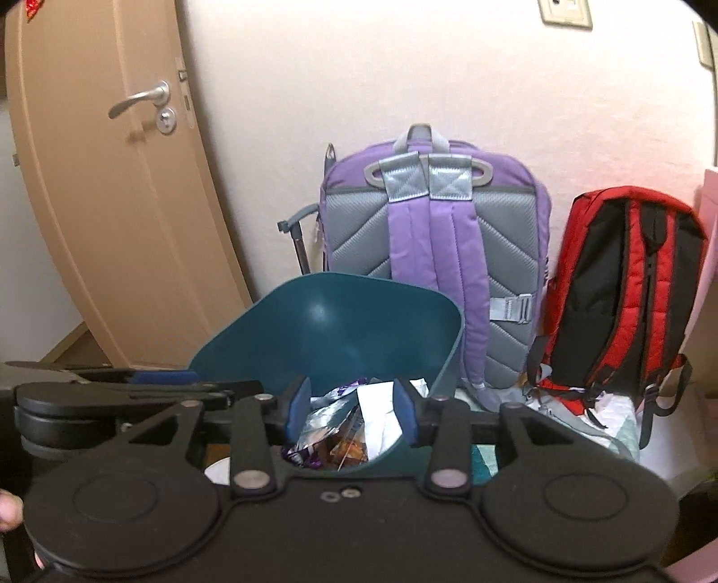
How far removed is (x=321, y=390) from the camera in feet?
1.526

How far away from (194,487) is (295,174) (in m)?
0.648

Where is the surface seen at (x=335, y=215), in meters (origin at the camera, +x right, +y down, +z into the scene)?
(-0.024, -0.117, 0.436)

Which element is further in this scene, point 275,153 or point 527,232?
point 275,153

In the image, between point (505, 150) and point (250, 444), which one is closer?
point (250, 444)

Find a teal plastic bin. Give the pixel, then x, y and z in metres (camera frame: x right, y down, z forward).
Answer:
(341, 323), at (-0.015, 0.027, 0.428)

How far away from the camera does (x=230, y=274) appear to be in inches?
28.32

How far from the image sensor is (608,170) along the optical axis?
1.251ft

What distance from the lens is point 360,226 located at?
1.400 feet

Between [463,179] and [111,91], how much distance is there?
0.751 metres

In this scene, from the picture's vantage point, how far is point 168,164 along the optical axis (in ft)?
1.900

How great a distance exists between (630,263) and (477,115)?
12.85 inches

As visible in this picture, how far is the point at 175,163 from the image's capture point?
1.891 ft

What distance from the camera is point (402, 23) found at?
1.260ft

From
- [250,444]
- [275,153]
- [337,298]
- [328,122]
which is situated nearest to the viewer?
[250,444]

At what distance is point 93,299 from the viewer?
0.870m

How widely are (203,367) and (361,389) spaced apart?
0.172 metres

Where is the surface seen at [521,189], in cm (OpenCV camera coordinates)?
(19.1, -12.8, 33.0)
